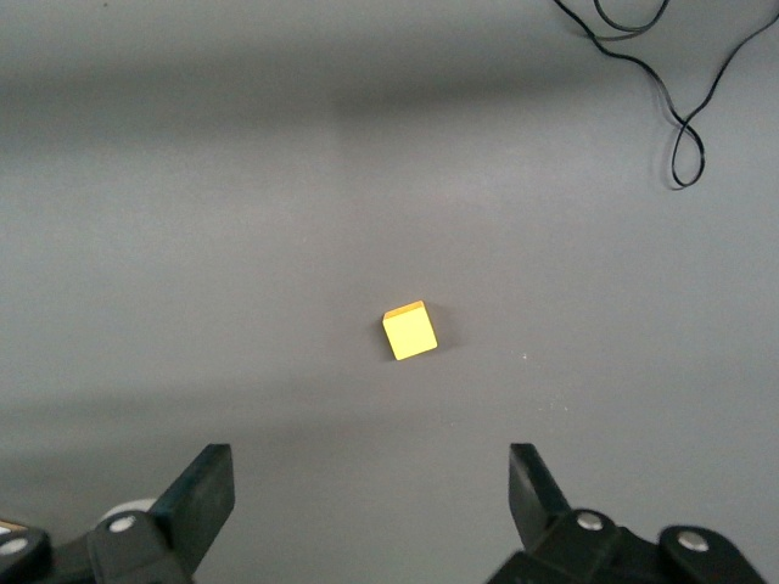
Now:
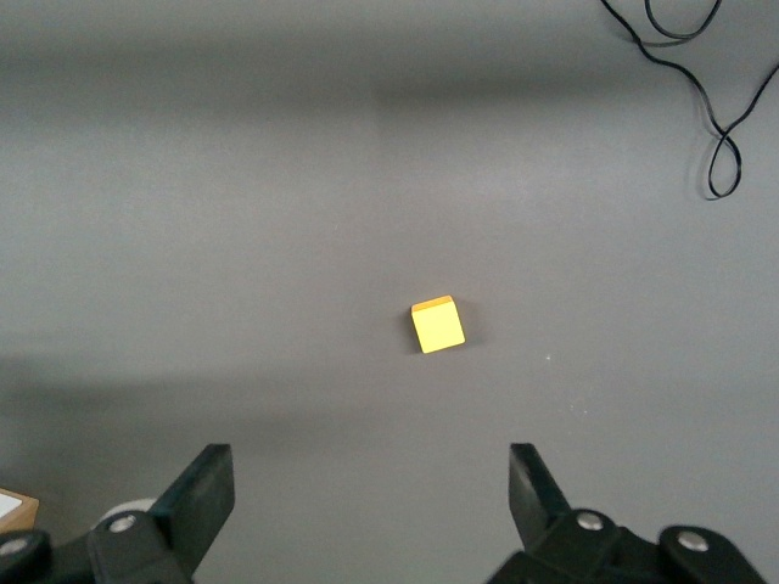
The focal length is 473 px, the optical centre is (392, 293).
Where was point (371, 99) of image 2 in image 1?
[331, 110]
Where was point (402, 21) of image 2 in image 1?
[356, 31]
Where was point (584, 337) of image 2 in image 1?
[559, 334]
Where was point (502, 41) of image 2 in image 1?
[456, 45]
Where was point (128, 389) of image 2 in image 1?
[110, 412]
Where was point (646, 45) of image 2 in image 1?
[601, 40]
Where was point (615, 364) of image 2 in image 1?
[592, 359]
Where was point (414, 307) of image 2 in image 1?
[386, 314]
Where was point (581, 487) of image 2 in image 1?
[571, 486]
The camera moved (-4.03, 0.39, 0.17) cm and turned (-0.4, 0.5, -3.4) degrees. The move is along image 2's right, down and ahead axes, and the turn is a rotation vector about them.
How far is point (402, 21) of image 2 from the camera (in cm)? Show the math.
Same point in image 1: (356, 31)
Lens distortion: small
With the camera's turn undone = (356, 31) rotated by (0.4, -0.5, 3.4) degrees = (367, 25)
Disparity in x = 367 − 402 = -35 px
Pixels from centre = 367 − 392 = -25 px
Depth = (focal length × move right − pixels from centre × move ahead) / disparity = (473 × (-4.03) − (-25) × 0.17) / (-35) = (-1906.19 − (-4.25)) / (-35) = -1901.94 / (-35) = 54.3 cm
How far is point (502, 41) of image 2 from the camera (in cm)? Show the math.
Same point in image 1: (456, 45)
Lens distortion: small
With the camera's turn undone = (456, 45) rotated by (0.4, -0.5, 3.4) degrees = (467, 45)
Disparity in x = 467 − 502 = -35 px
Pixels from centre = 467 − 392 = 75 px
Depth = (focal length × move right − pixels from centre × move ahead) / disparity = (473 × (-4.03) − 75 × 0.17) / (-35) = (-1906.19 − 12.75) / (-35) = -1918.94 / (-35) = 54.8 cm
